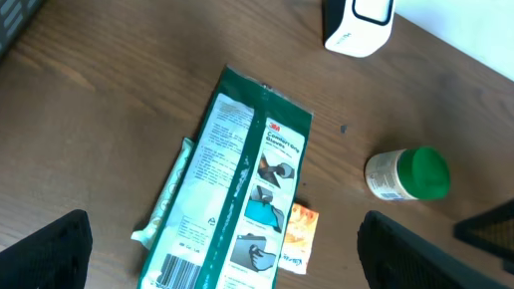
From the wrist camera view, is the green lid on the gripper's left side? Return JSON.
Answer: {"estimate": false}
How far left/right, up/down and in/out from the fingertips is the package located at (216,248) in centimetres? Return JSON. Count left and up and forward as positive.
Answer: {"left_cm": 0.5, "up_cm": -19.5, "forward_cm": 16.4}
fingertips to the green lid, forward component along the tool axis only in centimetres? Return JSON.
Answer: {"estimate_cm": 26.4}
